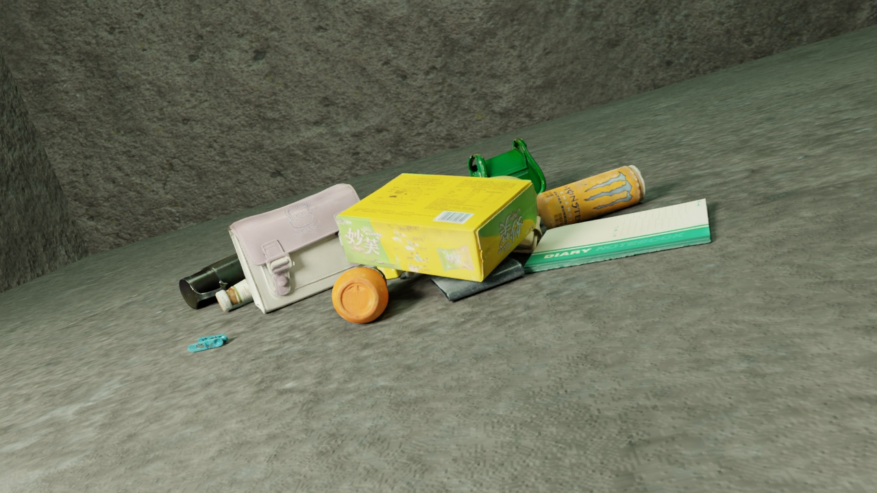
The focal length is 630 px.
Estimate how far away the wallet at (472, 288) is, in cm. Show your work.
Endpoints: (440, 289), (524, 269)
Physical size ~ 10.8 cm
Size in the image = sqrt((524 - 440)**2 + (289 - 269)**2) = 86 px
Depth = focal length * physical size / size in the image = 630 * 10.8 / 86 = 79.1 cm
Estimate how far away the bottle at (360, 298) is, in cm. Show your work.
Endpoints: (331, 295), (388, 295)
Physical size ~ 7.2 cm
Size in the image = 388 - 331 = 57 px
Depth = focal length * physical size / size in the image = 630 * 7.2 / 57 = 79.6 cm
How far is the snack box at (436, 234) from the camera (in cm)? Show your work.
Endpoints: (336, 220), (534, 226)
Physical size ~ 25.5 cm
Size in the image = sqrt((534 - 336)**2 + (226 - 220)**2) = 198 px
Depth = focal length * physical size / size in the image = 630 * 25.5 / 198 = 81.1 cm
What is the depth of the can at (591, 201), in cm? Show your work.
Endpoints: (539, 215), (643, 180)
Physical size ~ 15.9 cm
Size in the image = sqrt((643 - 539)**2 + (215 - 180)**2) = 110 px
Depth = focal length * physical size / size in the image = 630 * 15.9 / 110 = 91.1 cm
